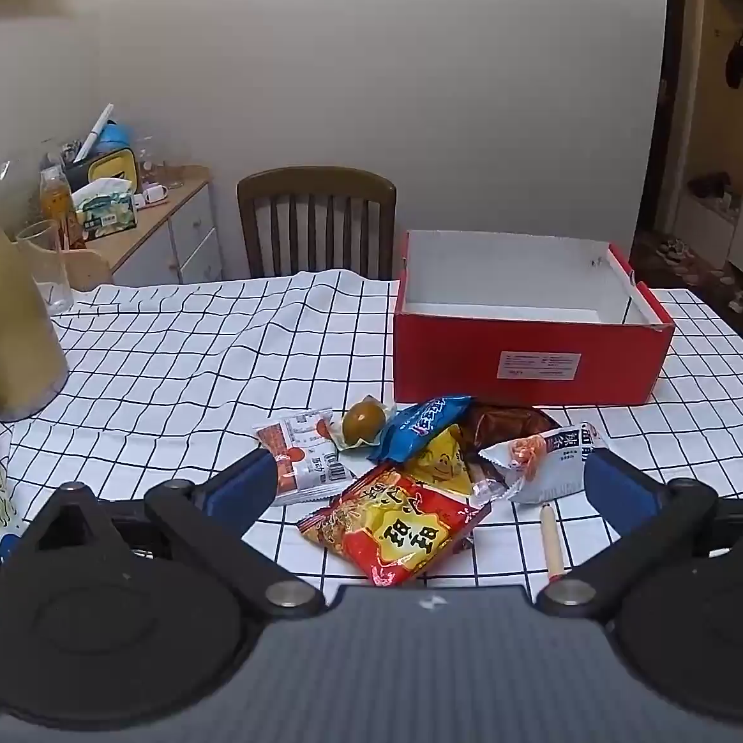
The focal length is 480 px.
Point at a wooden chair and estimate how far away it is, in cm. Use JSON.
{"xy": [317, 220], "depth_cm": 127.0}
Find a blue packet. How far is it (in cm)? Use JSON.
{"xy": [421, 427], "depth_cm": 38.9}
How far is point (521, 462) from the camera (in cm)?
36.9
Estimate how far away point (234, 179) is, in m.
1.186
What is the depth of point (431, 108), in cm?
115.0
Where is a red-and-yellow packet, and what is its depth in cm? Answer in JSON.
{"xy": [396, 530], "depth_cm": 31.8}
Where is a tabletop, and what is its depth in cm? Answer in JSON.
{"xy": [182, 373], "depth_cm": 50.3}
